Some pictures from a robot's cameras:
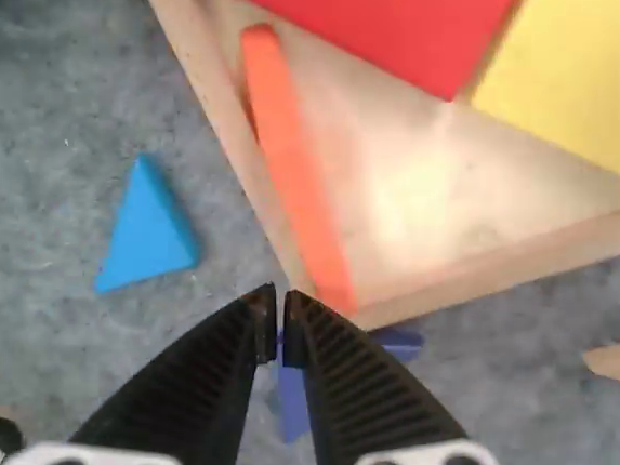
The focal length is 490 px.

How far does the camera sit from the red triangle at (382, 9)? 112 millimeters
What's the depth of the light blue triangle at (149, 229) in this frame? 139 millimeters
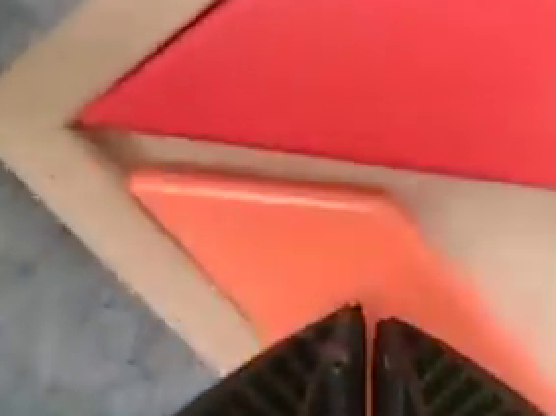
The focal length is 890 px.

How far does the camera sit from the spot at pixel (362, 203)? 121 millimeters
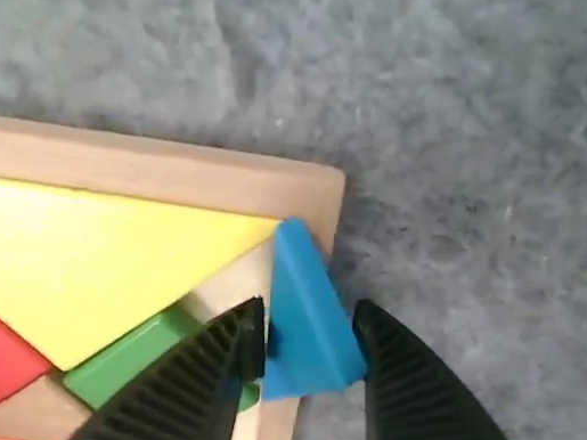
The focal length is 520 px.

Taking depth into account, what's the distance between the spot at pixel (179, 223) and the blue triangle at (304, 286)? 31 millimeters
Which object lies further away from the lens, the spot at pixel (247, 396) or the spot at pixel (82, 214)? The spot at pixel (247, 396)
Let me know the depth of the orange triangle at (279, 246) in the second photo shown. 124 millimeters
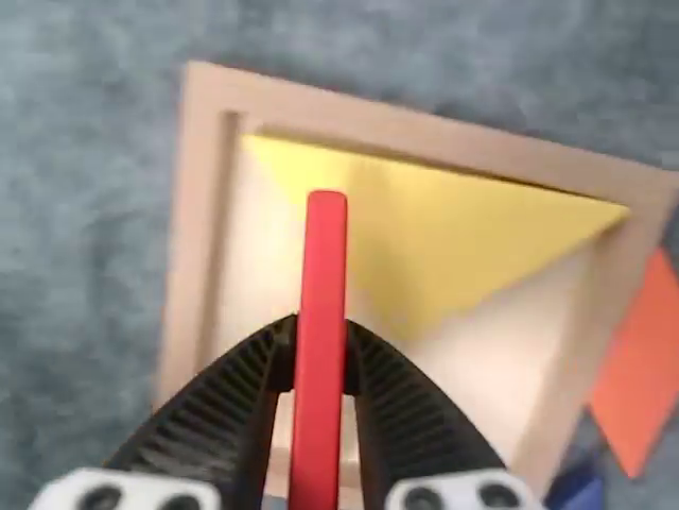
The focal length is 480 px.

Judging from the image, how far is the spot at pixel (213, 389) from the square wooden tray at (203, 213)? 59 millimeters
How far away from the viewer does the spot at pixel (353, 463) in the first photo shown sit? 78 millimeters
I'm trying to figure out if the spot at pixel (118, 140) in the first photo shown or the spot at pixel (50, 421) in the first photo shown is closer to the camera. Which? The spot at pixel (118, 140) in the first photo shown
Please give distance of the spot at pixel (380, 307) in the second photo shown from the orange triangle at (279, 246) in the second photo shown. 17 millimeters
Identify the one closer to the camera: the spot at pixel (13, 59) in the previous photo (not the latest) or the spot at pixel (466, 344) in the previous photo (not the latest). The spot at pixel (13, 59) in the previous photo (not the latest)
